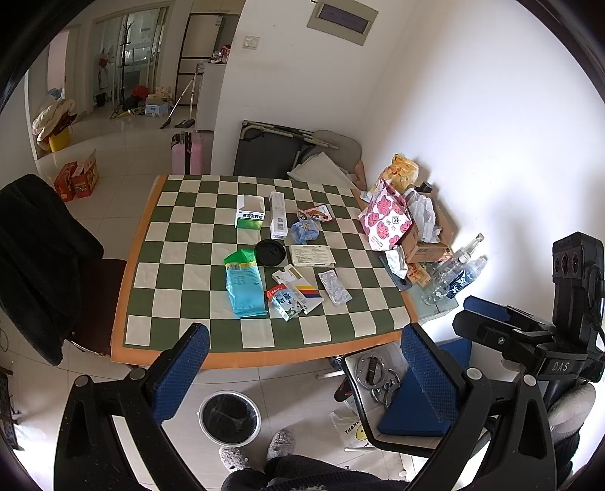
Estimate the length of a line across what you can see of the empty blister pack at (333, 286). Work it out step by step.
Physical span ≈ 11.5 cm
Endpoints: (324, 272), (345, 304)
Apparent span = √((345 - 324)² + (304 - 272)²) = 38 px
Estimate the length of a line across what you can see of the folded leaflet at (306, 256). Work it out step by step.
Physical span ≈ 14.3 cm
Endpoints: (290, 256), (333, 256)
Apparent span = 333 - 290 = 43 px
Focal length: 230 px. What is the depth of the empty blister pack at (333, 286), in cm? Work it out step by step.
Distance from the camera = focal length × physical span / apparent span = 230 × 11.5 / 38 = 69.6 cm
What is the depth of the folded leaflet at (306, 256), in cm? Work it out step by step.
Distance from the camera = focal length × physical span / apparent span = 230 × 14.3 / 43 = 76.5 cm
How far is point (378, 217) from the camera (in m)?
0.807
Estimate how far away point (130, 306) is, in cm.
44.5
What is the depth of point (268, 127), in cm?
130.9
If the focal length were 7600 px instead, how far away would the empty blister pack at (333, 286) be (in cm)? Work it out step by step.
Distance from the camera = focal length × physical span / apparent span = 7600 × 11.5 / 38 = 2300.0 cm
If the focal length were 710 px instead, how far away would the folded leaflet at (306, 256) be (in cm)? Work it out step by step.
Distance from the camera = focal length × physical span / apparent span = 710 × 14.3 / 43 = 236.1 cm
